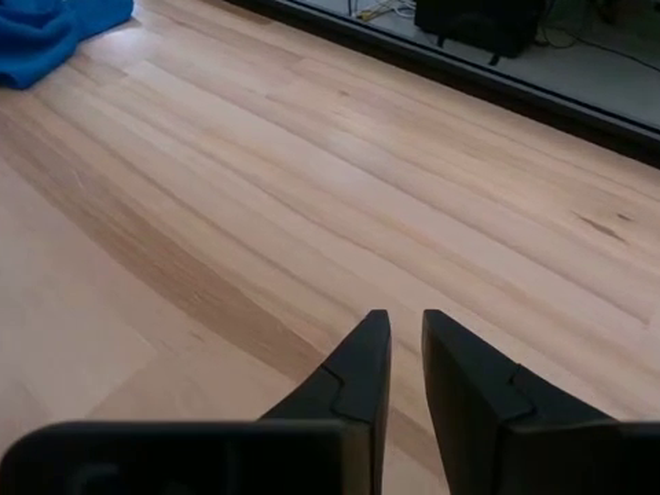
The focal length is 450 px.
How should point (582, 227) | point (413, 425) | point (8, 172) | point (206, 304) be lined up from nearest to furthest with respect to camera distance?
point (413, 425)
point (206, 304)
point (582, 227)
point (8, 172)

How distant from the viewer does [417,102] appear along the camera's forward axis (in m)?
0.35

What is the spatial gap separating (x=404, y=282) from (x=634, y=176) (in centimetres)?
19.0

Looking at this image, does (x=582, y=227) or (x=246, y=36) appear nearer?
(x=582, y=227)

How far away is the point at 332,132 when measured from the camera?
326mm

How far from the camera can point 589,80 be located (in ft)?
6.84

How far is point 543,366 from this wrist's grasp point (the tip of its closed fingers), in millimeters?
127

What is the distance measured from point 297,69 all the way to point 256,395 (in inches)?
11.36

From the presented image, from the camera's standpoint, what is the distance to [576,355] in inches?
7.99

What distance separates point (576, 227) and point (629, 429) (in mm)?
256

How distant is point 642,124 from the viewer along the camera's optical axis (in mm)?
299

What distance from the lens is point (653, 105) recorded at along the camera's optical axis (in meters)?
1.94

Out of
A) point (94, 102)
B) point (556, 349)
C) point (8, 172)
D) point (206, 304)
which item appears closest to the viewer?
point (556, 349)

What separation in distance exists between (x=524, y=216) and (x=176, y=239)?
0.676 ft

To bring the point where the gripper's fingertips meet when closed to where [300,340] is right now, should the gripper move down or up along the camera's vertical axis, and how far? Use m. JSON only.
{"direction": "down", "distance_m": 0.025}

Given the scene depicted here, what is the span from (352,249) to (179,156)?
14.2cm

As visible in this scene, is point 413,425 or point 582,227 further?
point 582,227

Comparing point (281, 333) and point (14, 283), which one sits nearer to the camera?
point (281, 333)

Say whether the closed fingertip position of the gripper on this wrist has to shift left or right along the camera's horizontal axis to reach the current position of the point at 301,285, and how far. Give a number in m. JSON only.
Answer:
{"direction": "left", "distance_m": 0.035}

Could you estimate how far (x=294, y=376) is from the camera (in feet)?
0.67

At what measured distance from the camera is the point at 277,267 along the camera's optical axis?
0.24m

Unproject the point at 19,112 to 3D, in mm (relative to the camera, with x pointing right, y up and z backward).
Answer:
(-226, 99, -347)

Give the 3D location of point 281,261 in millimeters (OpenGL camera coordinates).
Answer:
(-26, -8, -246)

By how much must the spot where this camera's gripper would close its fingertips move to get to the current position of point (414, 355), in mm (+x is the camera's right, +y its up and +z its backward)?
(19, -32, -100)

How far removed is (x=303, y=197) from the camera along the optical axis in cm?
28.0

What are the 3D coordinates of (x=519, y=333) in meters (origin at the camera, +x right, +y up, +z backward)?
(0.093, -0.043, -0.212)

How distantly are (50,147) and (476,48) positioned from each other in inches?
93.36
